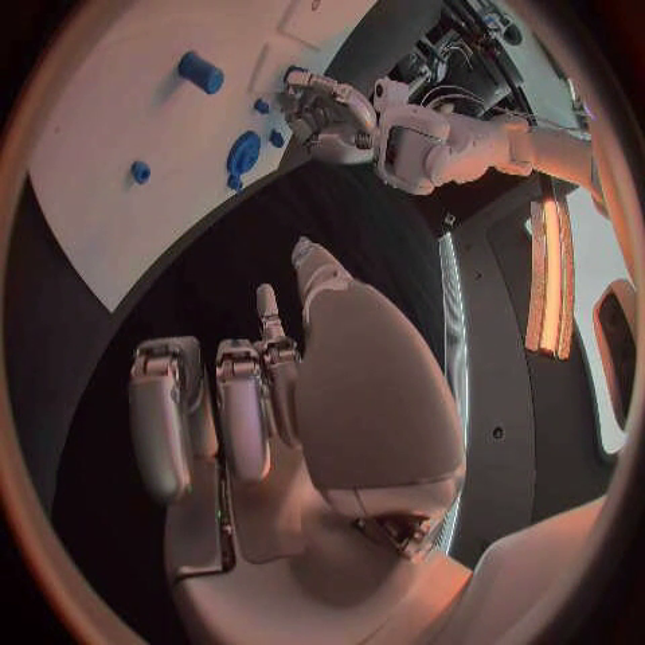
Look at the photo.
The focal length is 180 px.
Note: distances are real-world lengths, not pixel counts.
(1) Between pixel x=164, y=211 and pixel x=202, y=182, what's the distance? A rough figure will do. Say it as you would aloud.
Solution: six centimetres
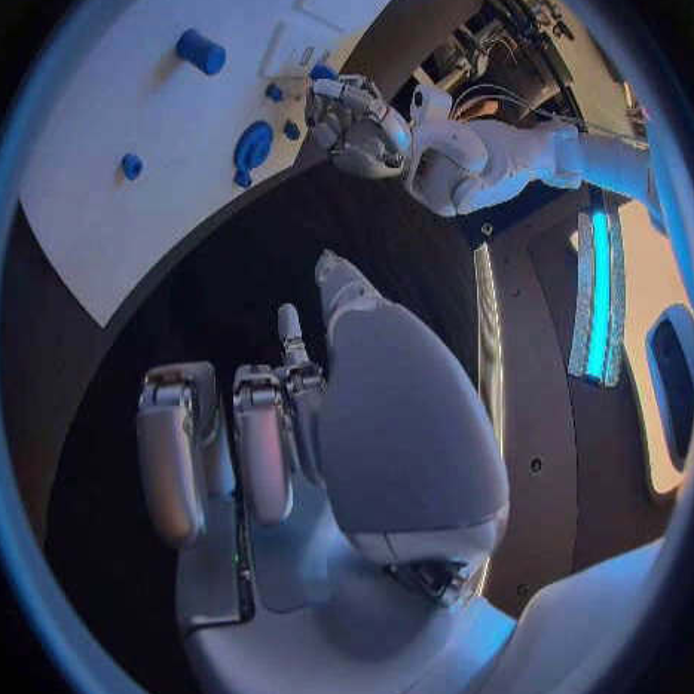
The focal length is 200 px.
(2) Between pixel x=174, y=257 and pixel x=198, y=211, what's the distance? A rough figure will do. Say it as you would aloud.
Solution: seven centimetres
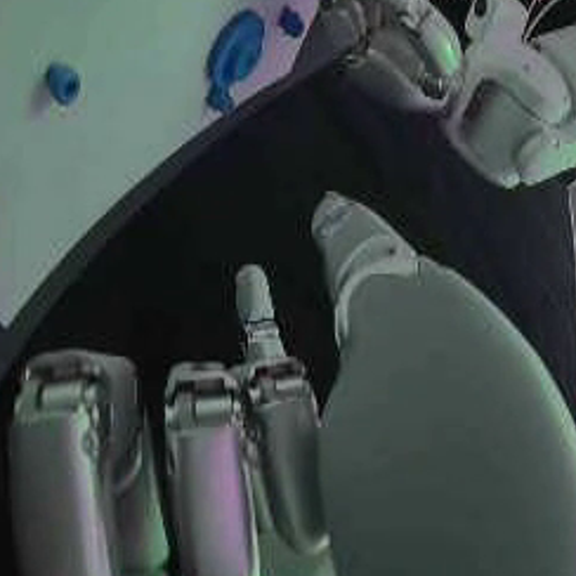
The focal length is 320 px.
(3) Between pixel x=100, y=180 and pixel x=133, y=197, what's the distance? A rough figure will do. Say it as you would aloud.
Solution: nine centimetres
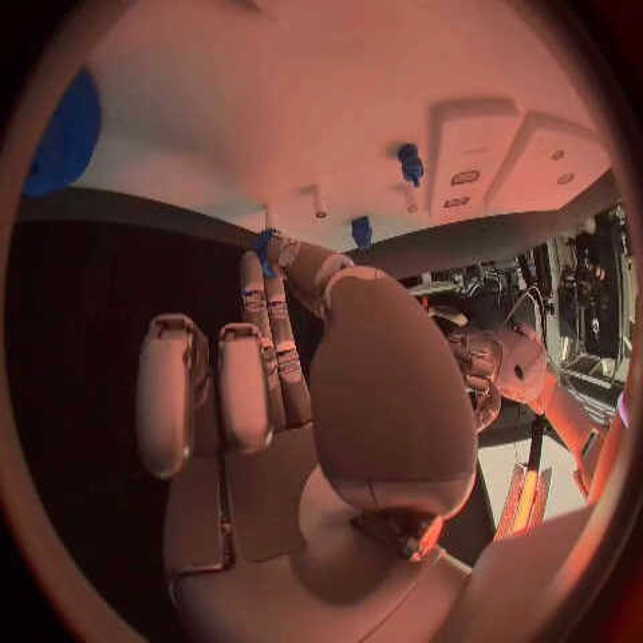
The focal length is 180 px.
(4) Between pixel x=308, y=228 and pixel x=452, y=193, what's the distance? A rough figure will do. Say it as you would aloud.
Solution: fourteen centimetres
